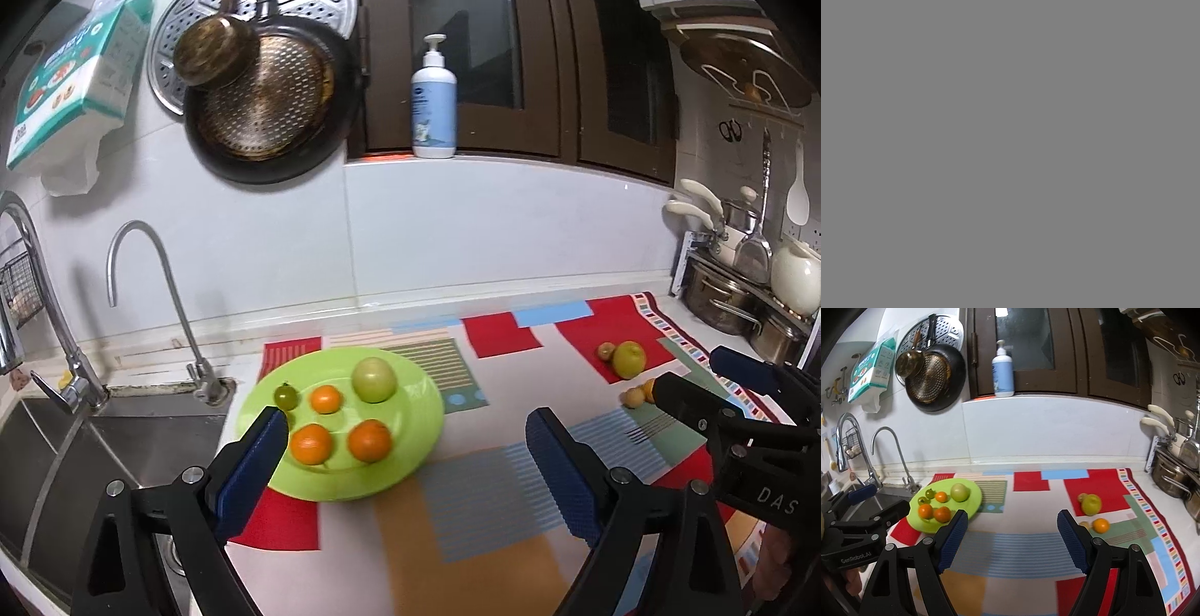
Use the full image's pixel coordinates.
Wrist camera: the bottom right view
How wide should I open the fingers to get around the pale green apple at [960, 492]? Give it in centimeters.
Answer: 5.3 centimetres.
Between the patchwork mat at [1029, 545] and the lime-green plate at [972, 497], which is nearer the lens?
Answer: The patchwork mat.
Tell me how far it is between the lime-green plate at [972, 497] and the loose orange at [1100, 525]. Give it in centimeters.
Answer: 31.7 centimetres.
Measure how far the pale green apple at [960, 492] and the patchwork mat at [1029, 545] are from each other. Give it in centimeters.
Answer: 21.6 centimetres.
